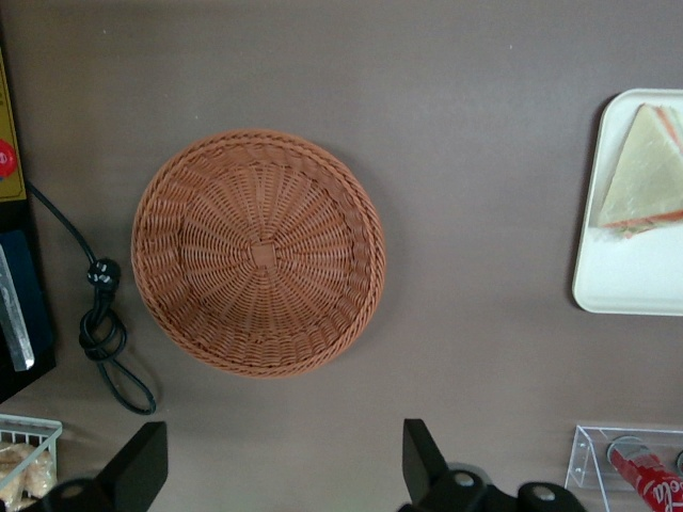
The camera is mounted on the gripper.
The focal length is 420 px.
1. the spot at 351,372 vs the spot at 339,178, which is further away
spot at 351,372
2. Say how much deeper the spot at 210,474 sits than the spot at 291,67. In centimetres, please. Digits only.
13.0
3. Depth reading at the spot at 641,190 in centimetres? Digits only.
49.0
